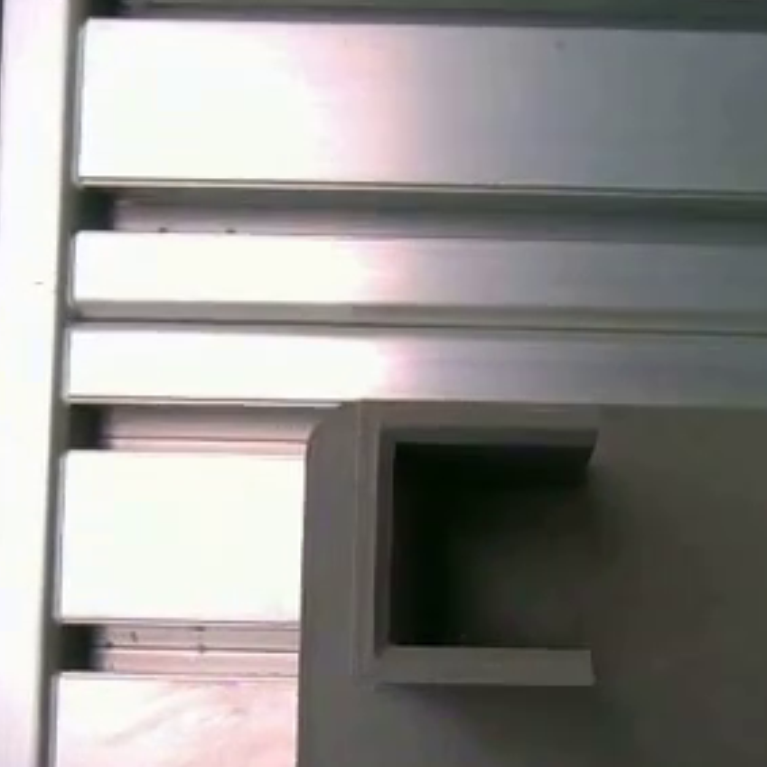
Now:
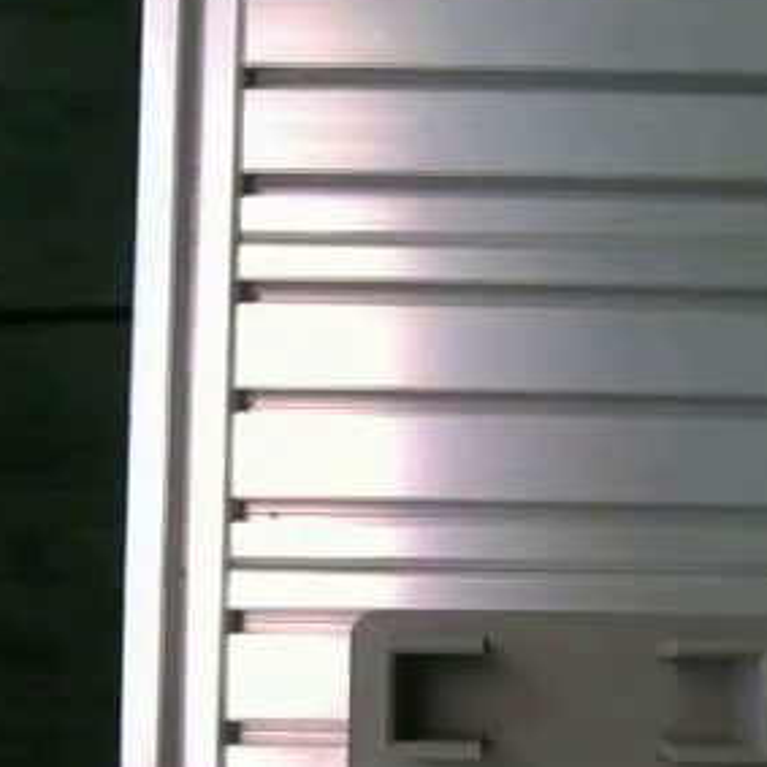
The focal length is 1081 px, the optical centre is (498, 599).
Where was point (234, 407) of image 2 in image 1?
[85, 8]
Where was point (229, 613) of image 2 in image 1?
[69, 411]
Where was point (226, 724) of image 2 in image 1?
[59, 630]
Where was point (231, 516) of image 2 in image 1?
[76, 221]
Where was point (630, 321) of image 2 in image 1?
out of view
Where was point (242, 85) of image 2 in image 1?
out of view
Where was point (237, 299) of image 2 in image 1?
out of view
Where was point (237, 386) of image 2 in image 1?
out of view
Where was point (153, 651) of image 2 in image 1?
out of view
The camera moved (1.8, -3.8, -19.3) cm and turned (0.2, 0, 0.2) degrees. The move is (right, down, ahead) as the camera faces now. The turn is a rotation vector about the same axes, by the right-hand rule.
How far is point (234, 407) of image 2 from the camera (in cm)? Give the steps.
In image 1: (85, 8)
Lens distortion: too large to triangulate
Estimated depth: about 39.1 cm
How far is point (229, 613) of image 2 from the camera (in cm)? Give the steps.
In image 1: (69, 411)
Lens distortion: small
Corrected for the turn = (69, 411) rotated by (-0.2, 0, -0.2) degrees = (69, 416)
Disparity in y = 416 - 613 = -197 px
Pixels from centre = 416 - 599 = -183 px
Depth = (focal length * move down - pixels from centre * move ahead) / disparity = (1081 * (-3.8) - (-183) * (-19.3)) / (-197) = (-4107.8 - 3531.9) / (-197) = -7639.7 / (-197) = 38.8 cm
